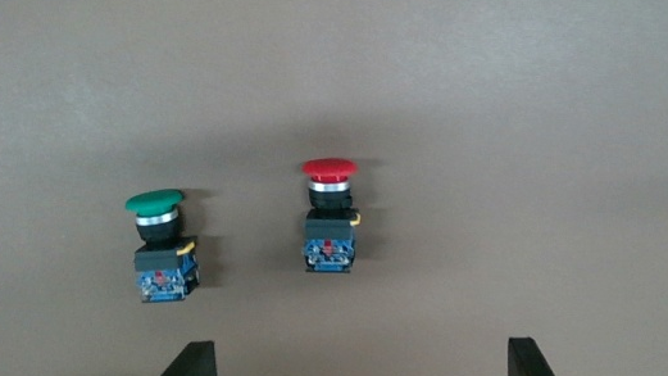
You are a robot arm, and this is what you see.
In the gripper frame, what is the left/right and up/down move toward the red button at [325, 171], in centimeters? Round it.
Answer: Left by 4 centimeters; up by 4 centimeters.
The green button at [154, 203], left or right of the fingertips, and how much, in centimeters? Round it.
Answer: Left by 16 centimeters.
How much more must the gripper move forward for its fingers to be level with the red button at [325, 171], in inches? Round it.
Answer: 7 inches.
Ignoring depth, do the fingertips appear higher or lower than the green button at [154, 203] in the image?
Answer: Lower.
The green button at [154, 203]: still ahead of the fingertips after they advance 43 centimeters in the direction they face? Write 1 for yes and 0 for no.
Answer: 0
